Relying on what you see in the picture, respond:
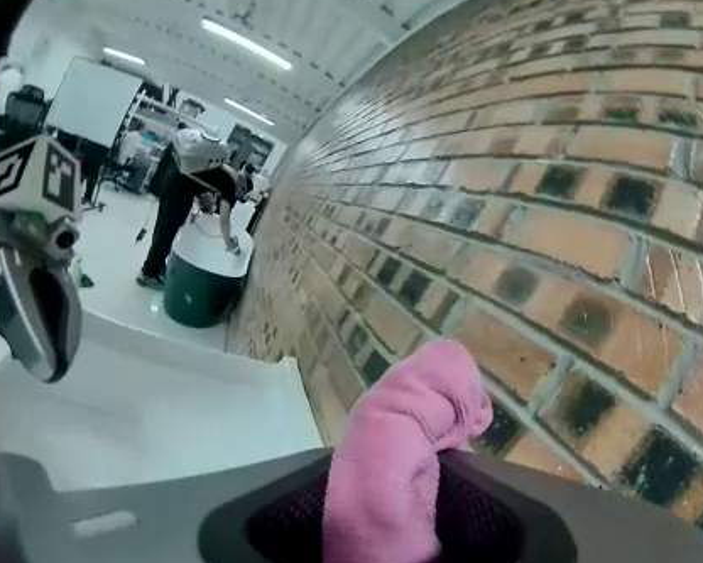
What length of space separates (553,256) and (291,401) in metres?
0.487

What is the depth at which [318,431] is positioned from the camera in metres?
0.396

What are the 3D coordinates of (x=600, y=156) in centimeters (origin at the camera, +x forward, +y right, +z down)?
(17.8, 23.9, -13.9)

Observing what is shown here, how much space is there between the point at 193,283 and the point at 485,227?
198.4 cm

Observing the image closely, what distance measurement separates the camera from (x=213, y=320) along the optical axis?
199.9 cm

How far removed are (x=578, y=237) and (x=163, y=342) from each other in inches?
25.38

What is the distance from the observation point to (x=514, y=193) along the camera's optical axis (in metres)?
0.256

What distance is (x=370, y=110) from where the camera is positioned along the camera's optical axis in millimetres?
1017

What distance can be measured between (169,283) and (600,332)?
89.96 inches

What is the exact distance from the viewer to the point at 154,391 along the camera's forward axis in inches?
14.69

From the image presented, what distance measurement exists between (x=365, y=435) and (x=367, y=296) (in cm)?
35.7

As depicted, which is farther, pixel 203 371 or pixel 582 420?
pixel 203 371

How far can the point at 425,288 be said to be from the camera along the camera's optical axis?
320 millimetres

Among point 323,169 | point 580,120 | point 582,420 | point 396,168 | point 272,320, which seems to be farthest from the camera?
point 323,169

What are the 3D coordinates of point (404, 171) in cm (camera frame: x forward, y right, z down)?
(50.5, 10.3, -22.6)

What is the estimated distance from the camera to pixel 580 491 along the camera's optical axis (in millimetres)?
39

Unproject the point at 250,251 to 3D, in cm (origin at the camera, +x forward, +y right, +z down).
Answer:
(240.1, -94.5, -29.8)

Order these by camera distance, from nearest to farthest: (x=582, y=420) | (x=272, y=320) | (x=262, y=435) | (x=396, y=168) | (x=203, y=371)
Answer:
(x=582, y=420) < (x=262, y=435) < (x=203, y=371) < (x=396, y=168) < (x=272, y=320)

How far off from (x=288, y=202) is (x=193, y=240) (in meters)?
0.869

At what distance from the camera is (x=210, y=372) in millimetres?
472

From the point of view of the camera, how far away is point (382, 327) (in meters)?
0.363

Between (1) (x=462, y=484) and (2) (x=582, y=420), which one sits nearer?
(1) (x=462, y=484)

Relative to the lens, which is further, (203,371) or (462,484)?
(203,371)
